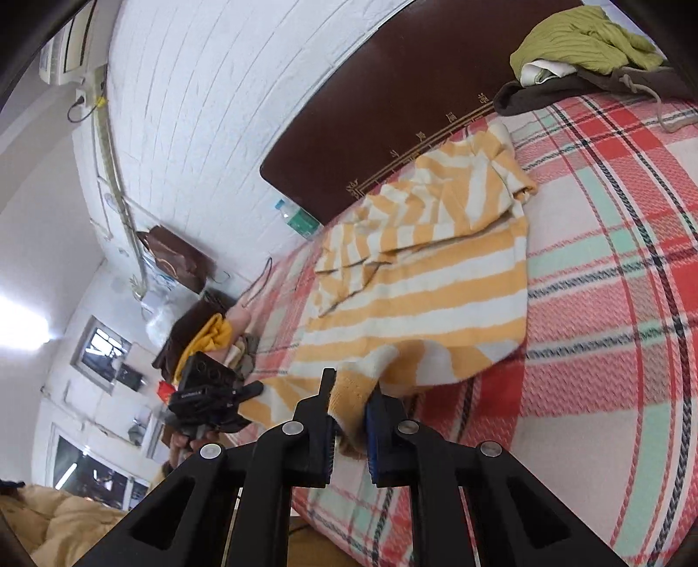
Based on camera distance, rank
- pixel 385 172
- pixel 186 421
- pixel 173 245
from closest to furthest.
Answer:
pixel 186 421, pixel 385 172, pixel 173 245

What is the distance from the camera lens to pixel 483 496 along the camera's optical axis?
0.051 m

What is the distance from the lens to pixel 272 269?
104.2 cm

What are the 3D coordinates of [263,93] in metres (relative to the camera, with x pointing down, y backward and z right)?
(-0.498, -0.480, -0.201)

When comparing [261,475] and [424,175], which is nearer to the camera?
[261,475]

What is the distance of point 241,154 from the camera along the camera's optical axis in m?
0.660

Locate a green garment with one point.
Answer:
[585, 39]

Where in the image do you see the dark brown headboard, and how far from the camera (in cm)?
(392, 109), 41.8 cm

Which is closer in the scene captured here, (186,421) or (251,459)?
(251,459)

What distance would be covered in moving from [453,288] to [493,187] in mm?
117

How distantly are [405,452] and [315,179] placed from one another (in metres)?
0.693

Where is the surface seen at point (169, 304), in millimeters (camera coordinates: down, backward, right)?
(11, -1387, -1082)

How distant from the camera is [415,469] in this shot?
6.3 cm

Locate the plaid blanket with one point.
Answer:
(611, 284)

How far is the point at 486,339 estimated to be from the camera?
0.189 meters

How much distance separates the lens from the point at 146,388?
203.6 centimetres

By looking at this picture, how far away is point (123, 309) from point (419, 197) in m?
2.949

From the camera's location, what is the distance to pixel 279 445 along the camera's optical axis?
69 millimetres

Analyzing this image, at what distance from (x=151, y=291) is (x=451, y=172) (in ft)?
8.002

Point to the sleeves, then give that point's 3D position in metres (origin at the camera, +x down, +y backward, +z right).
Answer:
[436,209], at (-0.114, -0.304, 0.108)

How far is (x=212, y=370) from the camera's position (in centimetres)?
38.2
